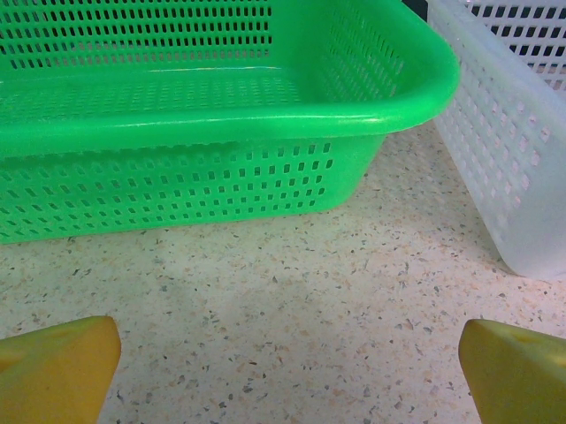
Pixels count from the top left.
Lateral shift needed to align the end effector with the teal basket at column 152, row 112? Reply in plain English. I'd say 48mm left.
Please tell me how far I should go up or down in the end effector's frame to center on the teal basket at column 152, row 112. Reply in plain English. Looks like 49mm up.
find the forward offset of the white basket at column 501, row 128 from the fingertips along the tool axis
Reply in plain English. 104mm forward.
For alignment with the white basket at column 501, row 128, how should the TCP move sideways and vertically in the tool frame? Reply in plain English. Just 105mm right and 33mm up.
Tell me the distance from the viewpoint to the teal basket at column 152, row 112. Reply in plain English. The depth is 121mm.
